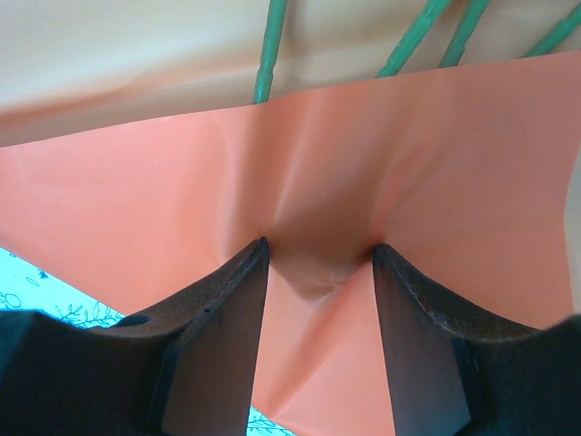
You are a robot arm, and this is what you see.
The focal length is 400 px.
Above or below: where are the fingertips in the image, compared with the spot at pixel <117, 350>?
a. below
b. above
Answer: b.
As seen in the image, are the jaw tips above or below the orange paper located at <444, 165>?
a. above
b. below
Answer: b.
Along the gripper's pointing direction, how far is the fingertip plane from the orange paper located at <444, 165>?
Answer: 0.9 centimetres.
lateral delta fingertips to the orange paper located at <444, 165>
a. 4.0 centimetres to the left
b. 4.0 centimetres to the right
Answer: b.
